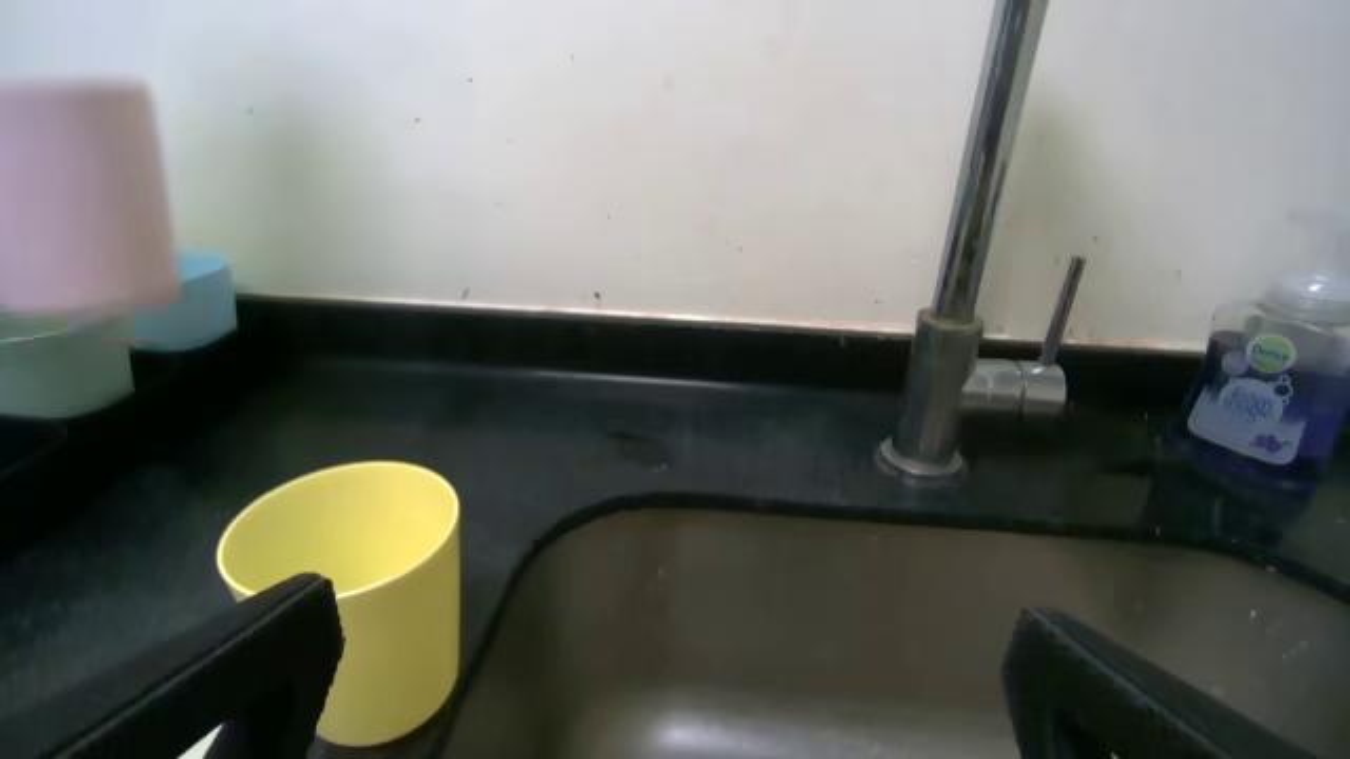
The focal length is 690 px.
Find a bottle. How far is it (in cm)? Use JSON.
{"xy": [1268, 399], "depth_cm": 42.9}
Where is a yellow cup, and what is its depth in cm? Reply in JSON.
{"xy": [359, 523], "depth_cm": 27.8}
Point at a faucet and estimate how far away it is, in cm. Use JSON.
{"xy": [958, 380], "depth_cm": 40.6}
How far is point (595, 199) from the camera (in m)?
0.493
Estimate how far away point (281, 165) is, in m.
0.498
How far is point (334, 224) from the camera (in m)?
0.515
